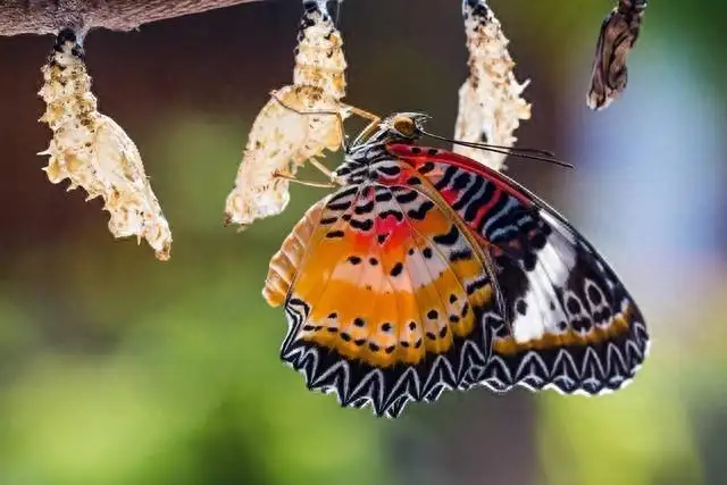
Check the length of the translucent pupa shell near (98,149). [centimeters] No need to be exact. About 3 centimeters.
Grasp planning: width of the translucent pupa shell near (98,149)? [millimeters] 12 millimeters wide.
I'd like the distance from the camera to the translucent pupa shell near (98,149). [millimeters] The depth is 171 millimeters.
